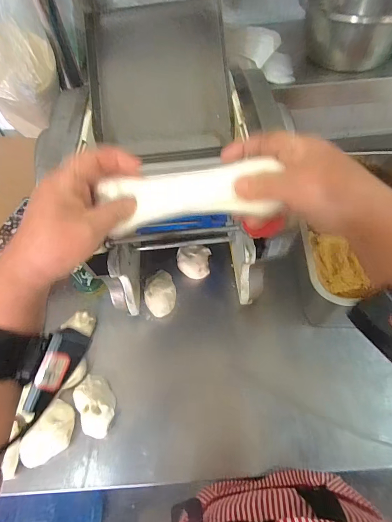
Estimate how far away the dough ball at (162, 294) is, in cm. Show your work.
Edge pixels: (160, 269), (160, 318)
True size ≈ 9.9 cm
Size in pixels = 318 - 269 = 49 px
Focal length ≈ 310 px
Distance from the camera = focal length · true size / size in pixels = 310 · 9.9 / 49 = 62.6 cm
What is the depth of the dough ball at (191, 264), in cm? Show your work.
Edge pixels: (176, 255), (210, 255)
True size ≈ 7.4 cm
Size in pixels = 210 - 176 = 34 px
Distance from the camera = focal length · true size / size in pixels = 310 · 7.4 / 34 = 67.5 cm
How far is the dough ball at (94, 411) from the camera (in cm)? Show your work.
Edge pixels: (86, 375), (105, 436)
True size ≈ 10.8 cm
Size in pixels = √((105 - 86)² + (436 - 375)²) = 64 px
Distance from the camera = focal length · true size / size in pixels = 310 · 10.8 / 64 = 52.3 cm
